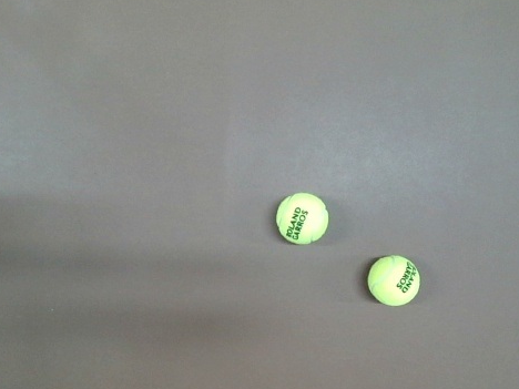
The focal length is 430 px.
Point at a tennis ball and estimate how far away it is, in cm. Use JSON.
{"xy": [302, 215], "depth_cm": 54.3}
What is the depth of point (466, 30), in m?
0.567
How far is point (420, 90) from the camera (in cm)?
57.9
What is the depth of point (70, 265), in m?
0.623
